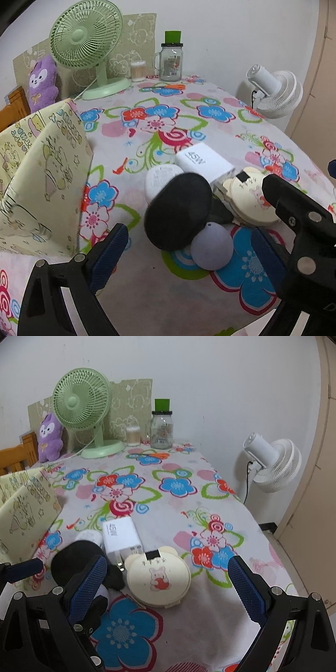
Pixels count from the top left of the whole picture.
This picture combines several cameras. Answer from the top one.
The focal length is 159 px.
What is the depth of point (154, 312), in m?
0.096
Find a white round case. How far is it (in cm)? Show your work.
Position in the image: (161, 179)
Edge pixels: (144, 190), (173, 164)
Size in pixels = sqrt((173 - 144)**2 + (190 - 164)**2) = 39 px
True size ~ 4.3 cm
Depth = focal length * true size / size in pixels = 159 * 4.3 / 39 = 17.5 cm
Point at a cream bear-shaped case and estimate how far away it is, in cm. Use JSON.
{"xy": [249, 199], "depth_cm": 16.3}
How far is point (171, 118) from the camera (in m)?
0.282
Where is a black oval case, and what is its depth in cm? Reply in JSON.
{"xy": [178, 211], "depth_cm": 13.2}
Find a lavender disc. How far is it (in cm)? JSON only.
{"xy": [211, 251], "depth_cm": 13.0}
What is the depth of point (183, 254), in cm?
13.3
